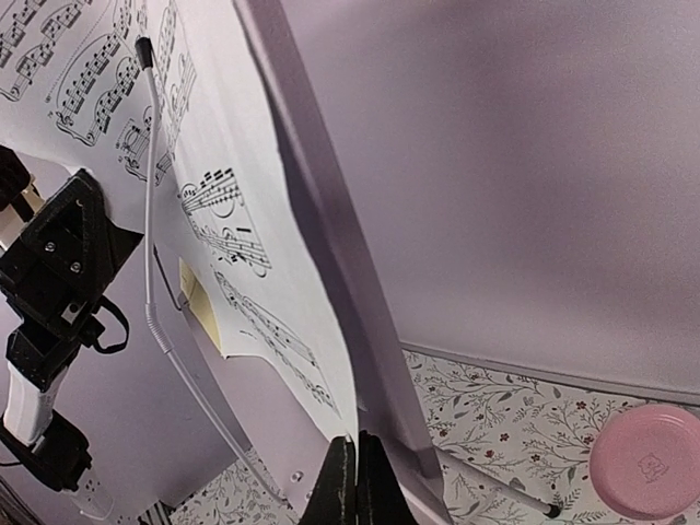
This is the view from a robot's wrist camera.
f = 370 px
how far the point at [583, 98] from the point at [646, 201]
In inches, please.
I get 6.1 in.
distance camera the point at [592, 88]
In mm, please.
Estimated at 357 mm.
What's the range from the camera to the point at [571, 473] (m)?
0.430 m from the camera.
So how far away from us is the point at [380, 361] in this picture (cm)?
That's 7.0 cm.
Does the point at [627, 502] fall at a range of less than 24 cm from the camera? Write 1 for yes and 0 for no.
0
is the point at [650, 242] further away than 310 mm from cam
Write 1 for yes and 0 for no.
1
